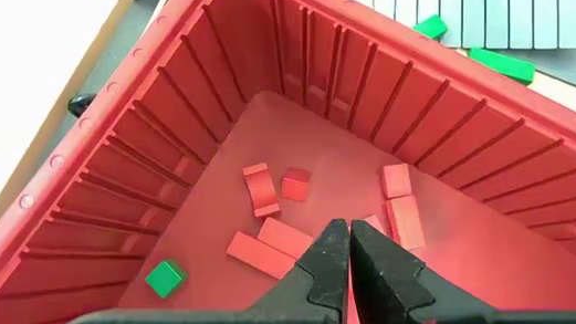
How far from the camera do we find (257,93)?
1.594 ft

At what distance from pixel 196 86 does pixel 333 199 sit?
0.694 feet

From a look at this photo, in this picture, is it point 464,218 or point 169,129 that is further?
point 464,218

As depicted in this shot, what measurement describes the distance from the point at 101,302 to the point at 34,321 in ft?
0.278

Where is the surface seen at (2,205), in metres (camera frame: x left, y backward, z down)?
(0.359, -0.476, 0.055)

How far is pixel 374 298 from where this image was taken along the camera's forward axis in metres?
0.074

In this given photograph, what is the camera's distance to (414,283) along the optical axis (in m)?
0.064

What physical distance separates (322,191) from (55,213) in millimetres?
278

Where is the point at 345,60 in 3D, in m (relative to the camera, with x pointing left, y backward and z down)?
(-0.054, -0.333, -0.095)

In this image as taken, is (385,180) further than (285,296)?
Yes

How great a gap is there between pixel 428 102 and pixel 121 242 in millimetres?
333

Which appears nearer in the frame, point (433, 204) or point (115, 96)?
point (115, 96)

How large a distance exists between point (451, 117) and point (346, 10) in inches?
5.26

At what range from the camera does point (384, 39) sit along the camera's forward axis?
0.288 metres

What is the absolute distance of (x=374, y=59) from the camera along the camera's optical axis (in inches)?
12.08

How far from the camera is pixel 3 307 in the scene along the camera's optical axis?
282 millimetres

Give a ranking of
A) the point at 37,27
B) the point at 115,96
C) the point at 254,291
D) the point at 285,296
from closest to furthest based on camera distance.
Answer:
the point at 285,296
the point at 115,96
the point at 254,291
the point at 37,27

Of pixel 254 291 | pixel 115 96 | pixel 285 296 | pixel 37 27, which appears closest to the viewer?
pixel 285 296

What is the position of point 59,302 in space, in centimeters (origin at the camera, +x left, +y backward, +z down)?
(20.8, -33.7, 12.8)

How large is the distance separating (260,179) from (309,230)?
0.284ft

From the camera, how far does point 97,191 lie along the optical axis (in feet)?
1.000

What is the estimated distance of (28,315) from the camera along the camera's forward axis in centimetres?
31.0

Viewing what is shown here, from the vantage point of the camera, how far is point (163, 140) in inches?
13.73
